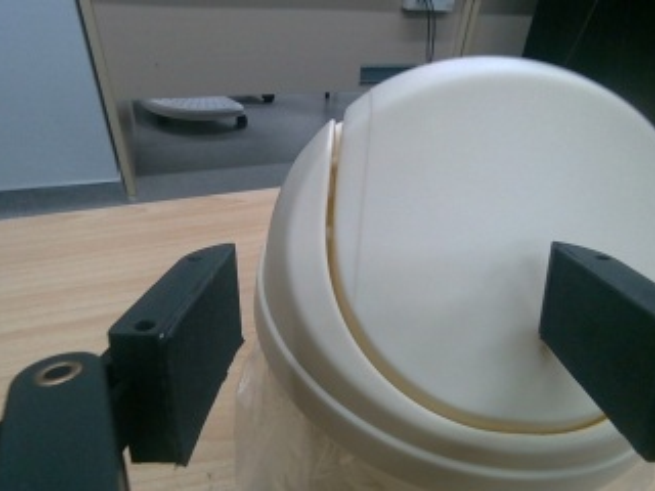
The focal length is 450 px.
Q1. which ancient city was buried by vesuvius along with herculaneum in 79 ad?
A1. pompeii

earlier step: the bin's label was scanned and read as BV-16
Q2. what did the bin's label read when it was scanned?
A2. BV-16

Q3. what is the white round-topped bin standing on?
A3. a light wood surface

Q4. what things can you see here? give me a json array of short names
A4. ["white bin with a lid", "clear plastic bag", "black gripper fingers", "wooden tabletop", "chair base with casters", "partition panel", "cables"]

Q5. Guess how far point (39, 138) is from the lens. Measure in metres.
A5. Depth: 1.264 m.

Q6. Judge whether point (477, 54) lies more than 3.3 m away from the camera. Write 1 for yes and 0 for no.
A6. 0

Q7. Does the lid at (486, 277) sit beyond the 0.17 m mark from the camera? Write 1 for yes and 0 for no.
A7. 0

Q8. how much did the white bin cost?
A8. can't tell from the photo

